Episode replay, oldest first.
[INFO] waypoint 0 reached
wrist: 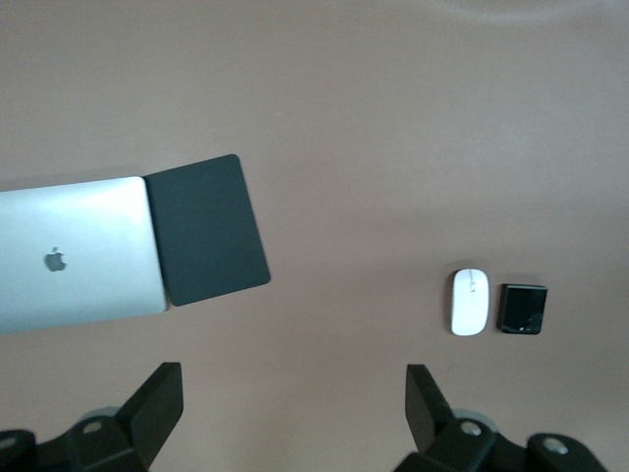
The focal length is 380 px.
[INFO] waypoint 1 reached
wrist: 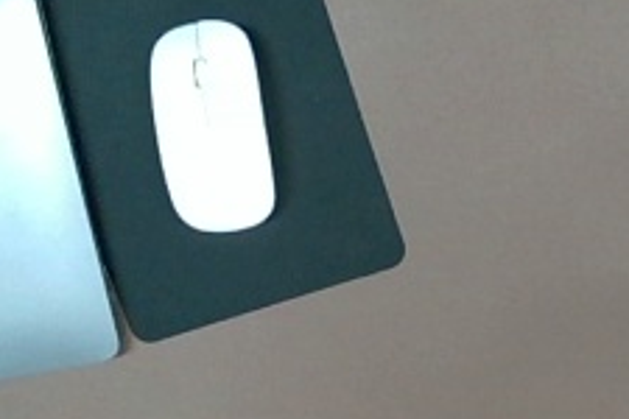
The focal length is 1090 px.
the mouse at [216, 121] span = 11.0 centimeters
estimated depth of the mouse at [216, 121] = 57.5 centimeters
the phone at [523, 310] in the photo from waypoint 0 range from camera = 63.0 centimeters
